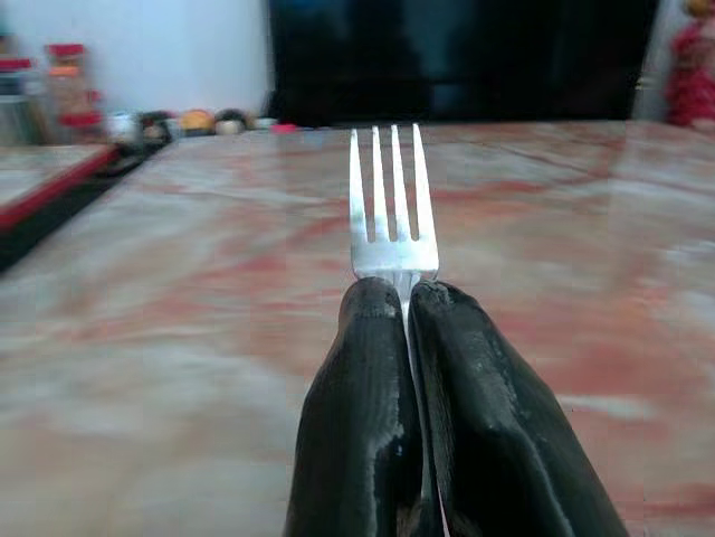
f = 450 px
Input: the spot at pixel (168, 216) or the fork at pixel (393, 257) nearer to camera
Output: I'd say the fork at pixel (393, 257).
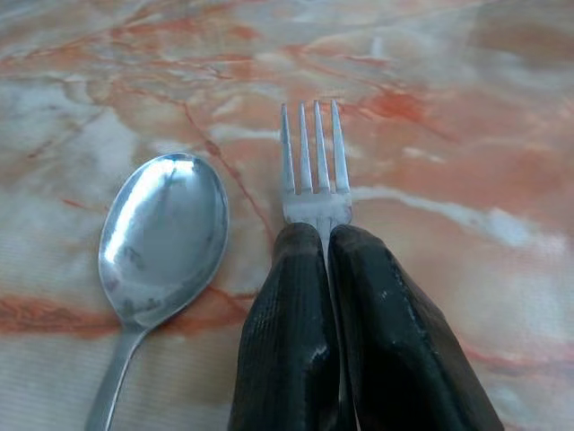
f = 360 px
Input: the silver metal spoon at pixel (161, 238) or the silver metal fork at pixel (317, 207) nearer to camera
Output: I'd say the silver metal spoon.
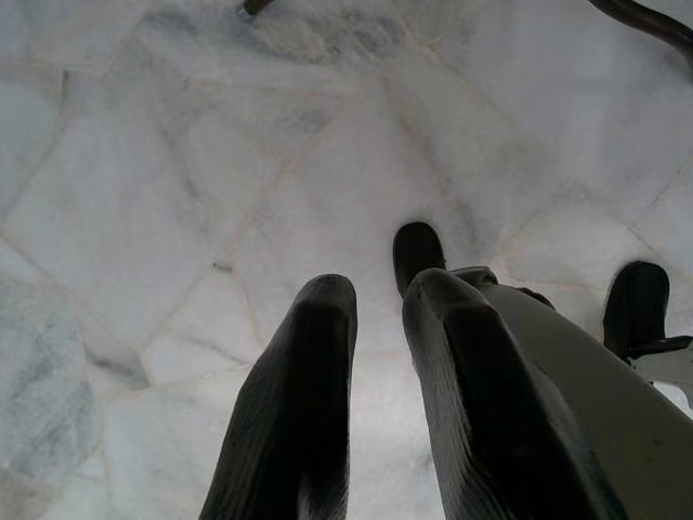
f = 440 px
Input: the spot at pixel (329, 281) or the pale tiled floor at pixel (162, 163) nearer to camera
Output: I'd say the spot at pixel (329, 281).
